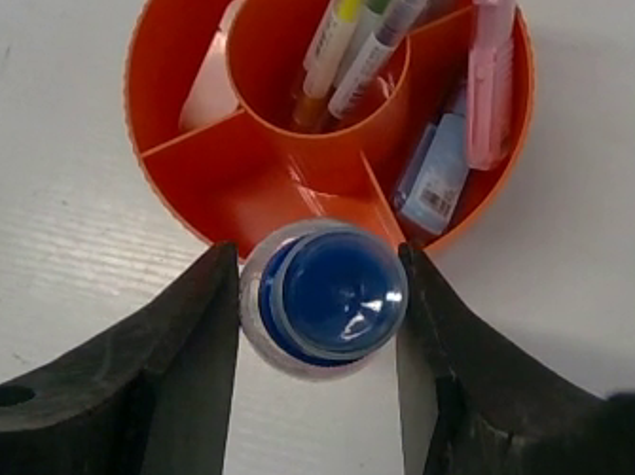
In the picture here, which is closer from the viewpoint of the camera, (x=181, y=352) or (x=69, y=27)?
(x=181, y=352)

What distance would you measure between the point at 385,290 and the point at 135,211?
0.821 feet

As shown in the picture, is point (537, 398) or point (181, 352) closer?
point (537, 398)

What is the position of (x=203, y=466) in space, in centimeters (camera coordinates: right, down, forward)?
(-1.7, 3.4, 11.5)

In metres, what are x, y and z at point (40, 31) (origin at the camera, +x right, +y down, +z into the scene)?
(-0.144, -0.107, 0.382)

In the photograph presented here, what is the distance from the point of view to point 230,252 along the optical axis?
0.14m

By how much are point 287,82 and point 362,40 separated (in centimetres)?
5.2

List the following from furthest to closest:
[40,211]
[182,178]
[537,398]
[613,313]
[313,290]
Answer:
[40,211], [613,313], [182,178], [313,290], [537,398]

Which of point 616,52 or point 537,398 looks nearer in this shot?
point 537,398

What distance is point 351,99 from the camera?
0.26 m

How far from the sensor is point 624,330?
1.076ft

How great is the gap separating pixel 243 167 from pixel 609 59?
7.23 inches

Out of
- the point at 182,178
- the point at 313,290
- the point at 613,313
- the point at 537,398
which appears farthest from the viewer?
the point at 613,313

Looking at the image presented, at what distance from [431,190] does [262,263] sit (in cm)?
14.9

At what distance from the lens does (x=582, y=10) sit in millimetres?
352

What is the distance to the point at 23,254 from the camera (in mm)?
365

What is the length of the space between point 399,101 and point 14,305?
220 mm

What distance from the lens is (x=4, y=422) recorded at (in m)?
0.07

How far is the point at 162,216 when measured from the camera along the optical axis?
14.20 inches

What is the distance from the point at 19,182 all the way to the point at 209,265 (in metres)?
0.28

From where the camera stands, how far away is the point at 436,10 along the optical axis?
0.27 metres

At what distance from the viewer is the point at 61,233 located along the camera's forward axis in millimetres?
365

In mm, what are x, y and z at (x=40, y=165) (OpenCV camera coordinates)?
(-137, -36, 371)
